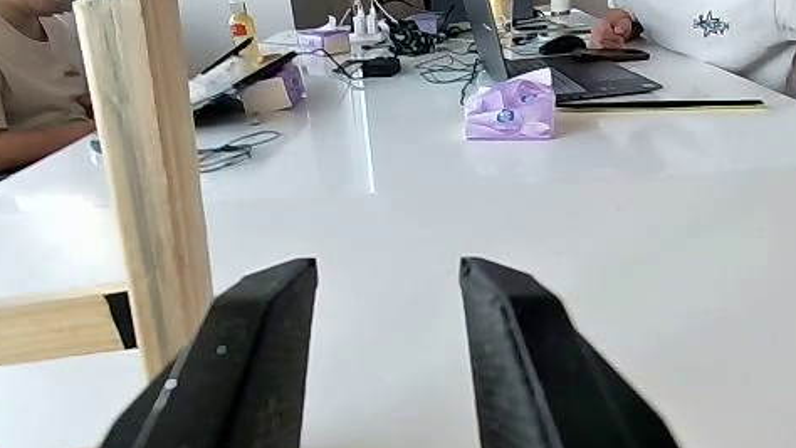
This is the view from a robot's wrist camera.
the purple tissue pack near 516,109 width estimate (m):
0.078
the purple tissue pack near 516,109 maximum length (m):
0.119
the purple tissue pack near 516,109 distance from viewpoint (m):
0.673
